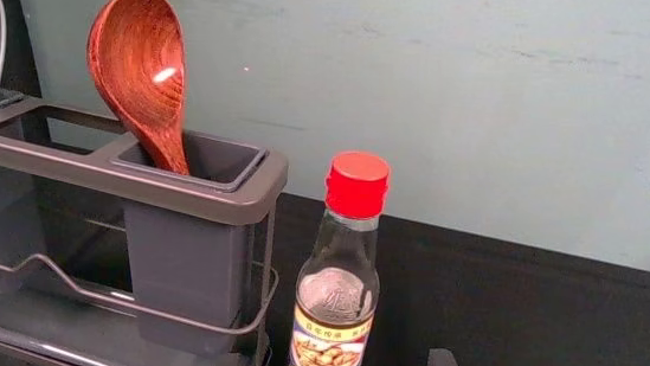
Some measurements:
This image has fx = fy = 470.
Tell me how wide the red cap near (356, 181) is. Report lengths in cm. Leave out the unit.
2.9

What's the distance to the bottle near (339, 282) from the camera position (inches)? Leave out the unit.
9.6

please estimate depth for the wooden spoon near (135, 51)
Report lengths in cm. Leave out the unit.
23.0

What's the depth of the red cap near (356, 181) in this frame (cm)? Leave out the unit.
21.5

